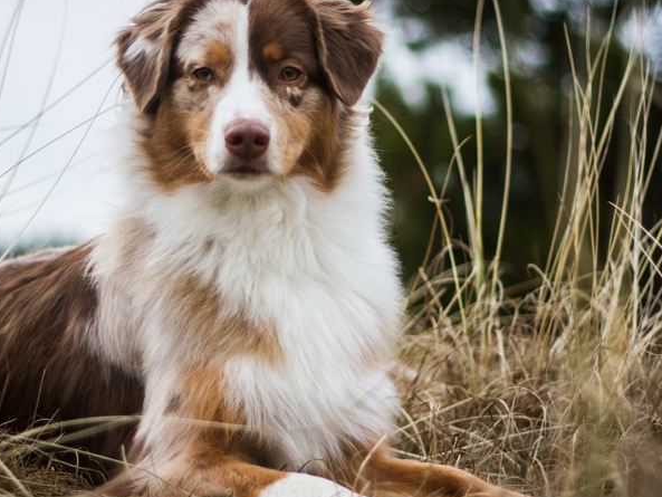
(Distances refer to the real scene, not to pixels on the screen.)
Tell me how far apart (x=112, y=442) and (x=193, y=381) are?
0.51 meters

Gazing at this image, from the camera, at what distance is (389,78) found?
9.00m

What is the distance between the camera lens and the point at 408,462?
2.96 meters

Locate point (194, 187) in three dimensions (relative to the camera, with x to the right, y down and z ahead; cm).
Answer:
(-52, -23, 309)

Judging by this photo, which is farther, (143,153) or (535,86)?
(535,86)

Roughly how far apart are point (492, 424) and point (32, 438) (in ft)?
6.14

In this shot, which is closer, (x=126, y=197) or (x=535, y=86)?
(x=126, y=197)

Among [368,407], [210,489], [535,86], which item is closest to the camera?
[210,489]

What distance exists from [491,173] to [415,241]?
3.41ft

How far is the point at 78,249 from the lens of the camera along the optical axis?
3.49 meters

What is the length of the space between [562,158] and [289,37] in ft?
13.0

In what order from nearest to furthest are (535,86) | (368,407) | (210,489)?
1. (210,489)
2. (368,407)
3. (535,86)

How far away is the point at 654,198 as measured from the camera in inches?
263

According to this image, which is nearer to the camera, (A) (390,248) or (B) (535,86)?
(A) (390,248)

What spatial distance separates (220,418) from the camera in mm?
2708

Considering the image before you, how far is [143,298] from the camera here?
2989 millimetres

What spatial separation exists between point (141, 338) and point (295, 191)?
802 mm

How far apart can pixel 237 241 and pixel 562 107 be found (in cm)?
518

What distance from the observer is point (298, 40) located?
3.19 metres

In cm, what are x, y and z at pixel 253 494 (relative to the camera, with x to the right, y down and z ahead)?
(-24, 75, 251)

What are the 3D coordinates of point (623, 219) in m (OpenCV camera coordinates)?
(1.29, -0.13, 3.61)

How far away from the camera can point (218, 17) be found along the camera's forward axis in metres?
3.14

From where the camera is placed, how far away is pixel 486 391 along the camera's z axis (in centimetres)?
371
